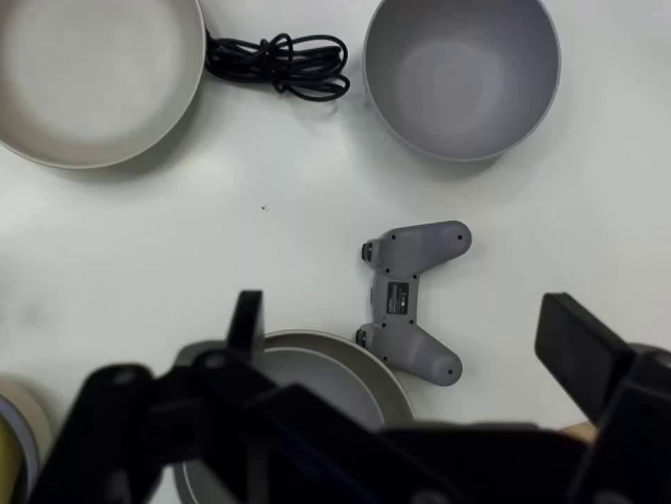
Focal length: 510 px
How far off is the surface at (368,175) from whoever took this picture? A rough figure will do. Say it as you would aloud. Fifty centimetres
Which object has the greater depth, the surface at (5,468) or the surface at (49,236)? The surface at (49,236)
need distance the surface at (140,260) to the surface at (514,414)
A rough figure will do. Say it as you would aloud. Forty centimetres
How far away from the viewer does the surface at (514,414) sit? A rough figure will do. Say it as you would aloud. Fifty-two centimetres
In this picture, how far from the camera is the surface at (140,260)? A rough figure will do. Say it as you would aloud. Forty-nine centimetres
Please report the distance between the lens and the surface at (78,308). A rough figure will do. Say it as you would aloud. Forty-eight centimetres
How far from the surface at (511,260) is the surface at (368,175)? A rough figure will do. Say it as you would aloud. Seventeen centimetres
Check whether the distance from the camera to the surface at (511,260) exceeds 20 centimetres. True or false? True
